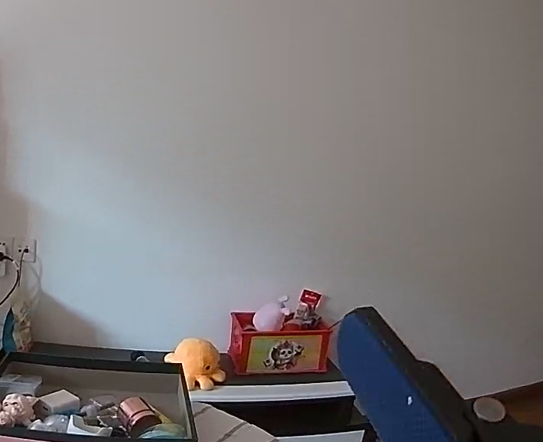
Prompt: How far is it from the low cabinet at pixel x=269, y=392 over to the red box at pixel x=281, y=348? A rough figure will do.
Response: Just about 0.2 meters.

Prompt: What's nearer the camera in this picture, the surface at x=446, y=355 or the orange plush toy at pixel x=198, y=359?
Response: The orange plush toy at pixel x=198, y=359 is the nearer one.

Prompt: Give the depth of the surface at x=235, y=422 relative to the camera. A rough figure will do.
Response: Approximately 0.7 meters.

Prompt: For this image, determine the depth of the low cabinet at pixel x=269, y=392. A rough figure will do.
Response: Approximately 1.4 meters.

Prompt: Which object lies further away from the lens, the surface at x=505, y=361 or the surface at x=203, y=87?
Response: My answer is the surface at x=505, y=361.

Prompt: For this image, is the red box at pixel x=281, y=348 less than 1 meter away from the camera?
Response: no

